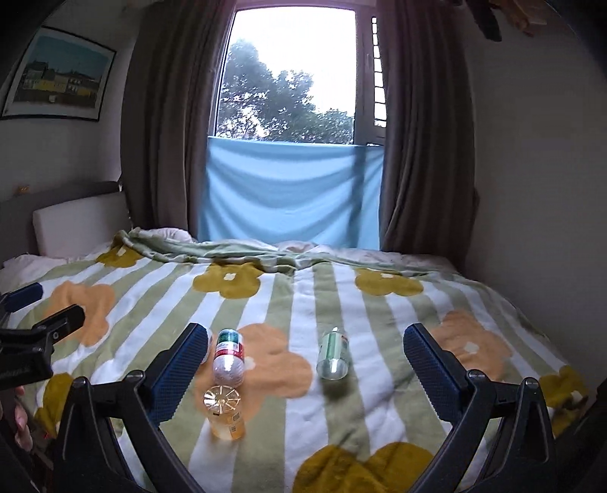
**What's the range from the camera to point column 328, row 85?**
113.4 centimeters

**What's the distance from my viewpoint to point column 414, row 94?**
91.0 centimeters

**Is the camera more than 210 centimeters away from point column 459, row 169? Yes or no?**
no

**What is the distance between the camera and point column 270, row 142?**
122.0 centimeters

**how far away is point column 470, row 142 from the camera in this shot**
95.5 centimeters

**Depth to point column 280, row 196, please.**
130.9 centimeters

